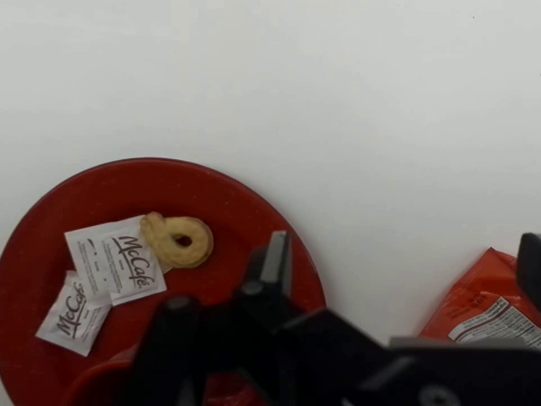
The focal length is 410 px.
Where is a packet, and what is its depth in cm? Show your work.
Pixel: (74, 319)
Edge pixels: (53, 303), (101, 327)
Size in pixels = √((101 − 53)² + (327 − 303)²) = 54 px
True size ≈ 4.1 cm
Depth = focal length × true size / size in pixels = 410 × 4.1 / 54 = 31.1 cm
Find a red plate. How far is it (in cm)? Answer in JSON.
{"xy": [127, 188], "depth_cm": 31.7}
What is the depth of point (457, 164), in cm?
32.8
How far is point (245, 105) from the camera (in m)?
0.328
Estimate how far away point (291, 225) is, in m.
0.313
